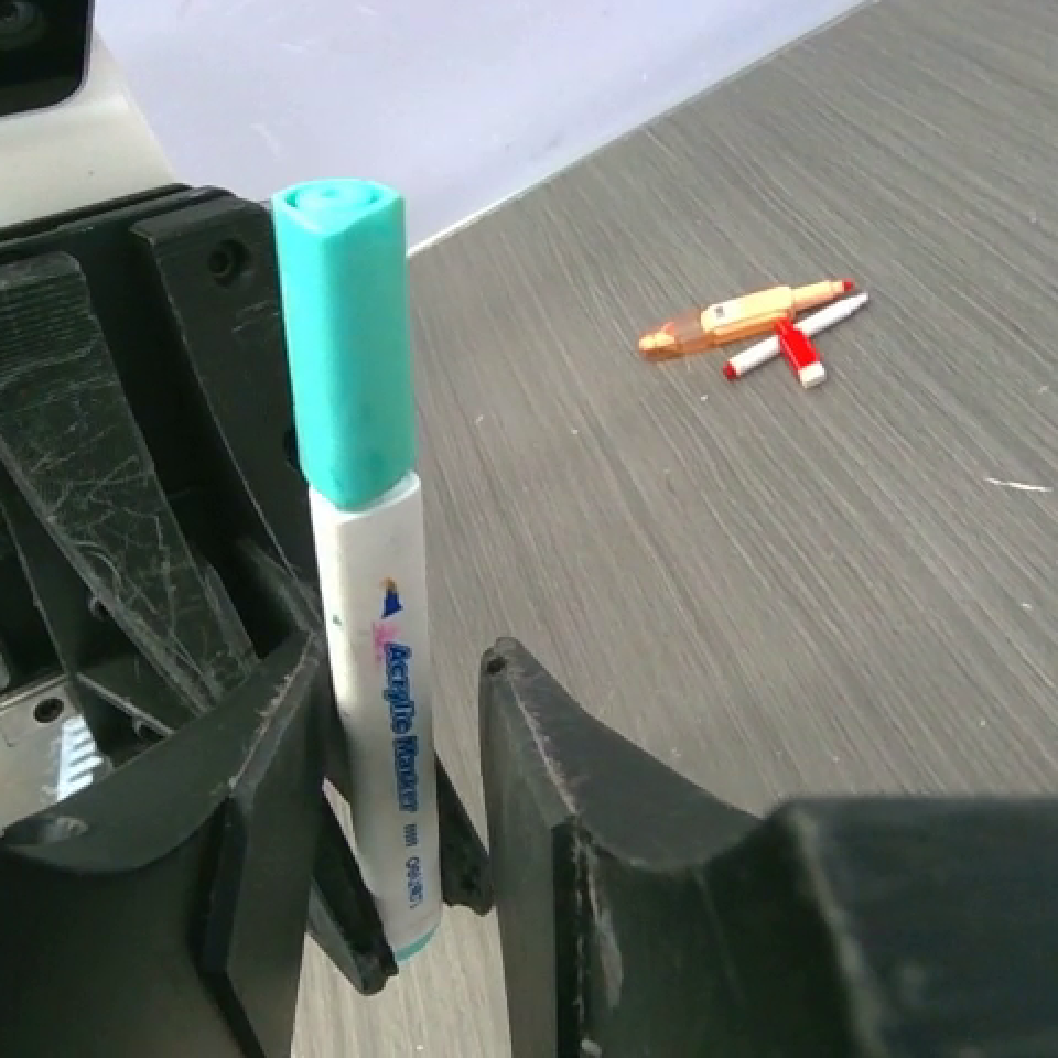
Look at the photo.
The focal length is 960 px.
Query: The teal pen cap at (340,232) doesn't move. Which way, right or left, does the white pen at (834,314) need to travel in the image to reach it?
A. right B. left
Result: B. left
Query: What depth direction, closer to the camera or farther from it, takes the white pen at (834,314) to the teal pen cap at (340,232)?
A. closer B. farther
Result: A. closer
